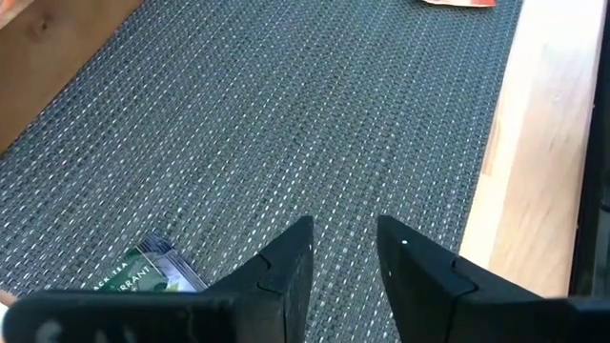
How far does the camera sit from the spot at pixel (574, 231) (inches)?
Around 8.1 inches.

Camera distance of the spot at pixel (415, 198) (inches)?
It's 7.9 inches away.

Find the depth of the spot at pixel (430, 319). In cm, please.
Its depth is about 6.7 centimetres.

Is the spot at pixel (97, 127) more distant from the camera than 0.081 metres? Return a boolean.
true

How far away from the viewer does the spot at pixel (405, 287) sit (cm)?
Its depth is about 8.0 centimetres.

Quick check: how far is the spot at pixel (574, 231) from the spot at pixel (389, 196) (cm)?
Somewhere around 12.9 centimetres.

